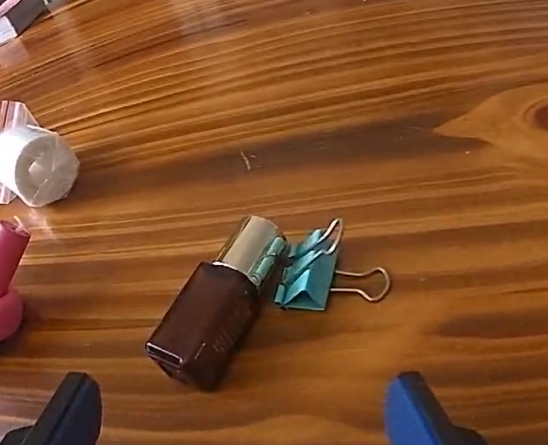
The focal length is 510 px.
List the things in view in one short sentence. In view are a dark brown bottle with a shiny metallic cap, a teal binder clip, a white roll in clear plastic, a pink object, part of a dark and white object in the top-left corner, a wooden table and the gripper's two fingertips.
Find the distance between the teal binder clip at pixel (309, 270) and the camera. (in cm) 16.1 cm
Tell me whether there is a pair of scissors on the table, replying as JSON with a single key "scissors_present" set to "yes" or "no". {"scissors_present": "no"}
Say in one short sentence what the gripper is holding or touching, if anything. The gripper isn't holding or touching any object.
